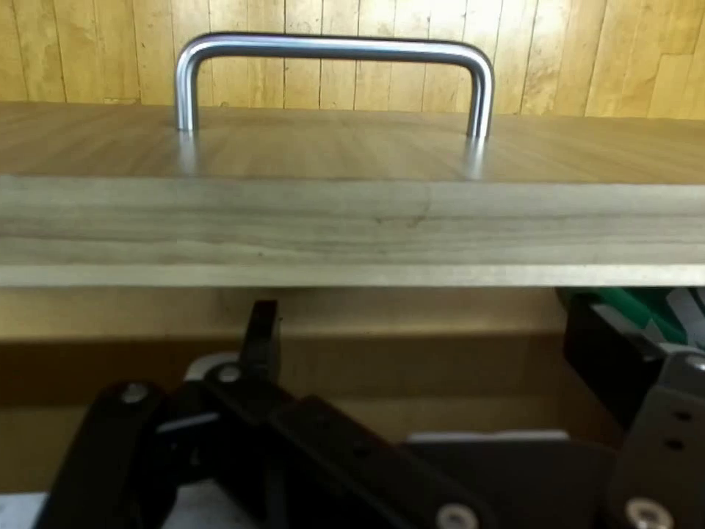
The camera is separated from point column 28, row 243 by 0.111 metres.
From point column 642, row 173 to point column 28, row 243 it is 0.152 metres.
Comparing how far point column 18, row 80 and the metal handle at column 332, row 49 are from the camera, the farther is point column 18, row 80.
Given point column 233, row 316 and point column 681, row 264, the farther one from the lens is point column 233, row 316.
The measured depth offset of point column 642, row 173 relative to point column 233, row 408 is 0.045 metres.
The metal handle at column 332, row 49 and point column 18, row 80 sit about 0.833 metres from each other.
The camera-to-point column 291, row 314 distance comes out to 0.241 metres.
